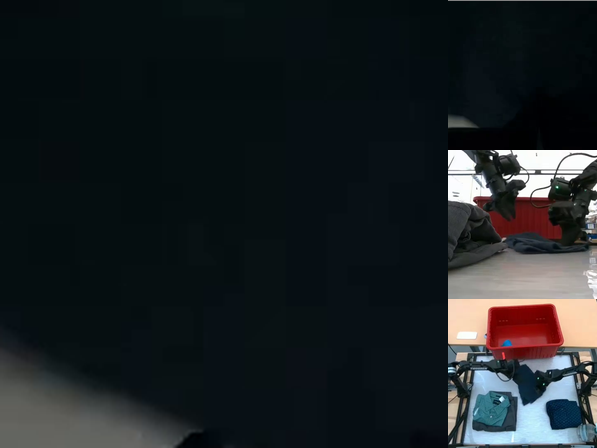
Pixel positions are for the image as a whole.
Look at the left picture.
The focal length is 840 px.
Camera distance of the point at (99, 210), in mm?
205 millimeters.
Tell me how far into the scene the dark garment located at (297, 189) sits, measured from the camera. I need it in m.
0.220 meters.
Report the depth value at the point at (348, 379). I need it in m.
0.216 meters.
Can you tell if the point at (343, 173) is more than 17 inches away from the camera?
Nope.
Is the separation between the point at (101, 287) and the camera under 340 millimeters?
Yep.
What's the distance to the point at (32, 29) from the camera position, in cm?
20.7 centimeters.
